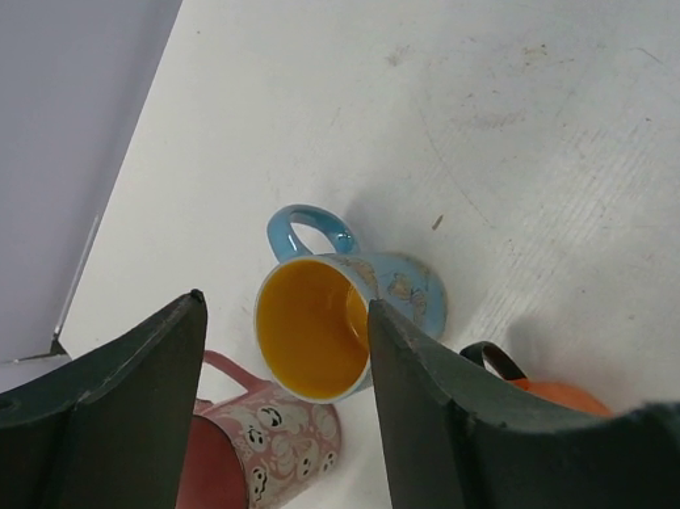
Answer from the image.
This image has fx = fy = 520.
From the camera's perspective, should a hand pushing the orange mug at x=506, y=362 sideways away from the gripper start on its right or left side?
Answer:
left
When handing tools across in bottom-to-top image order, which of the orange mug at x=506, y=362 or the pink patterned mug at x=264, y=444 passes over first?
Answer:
the pink patterned mug
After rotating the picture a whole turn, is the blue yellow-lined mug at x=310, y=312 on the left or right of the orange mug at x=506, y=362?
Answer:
left
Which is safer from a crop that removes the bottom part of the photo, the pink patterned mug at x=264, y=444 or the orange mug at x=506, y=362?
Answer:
the orange mug
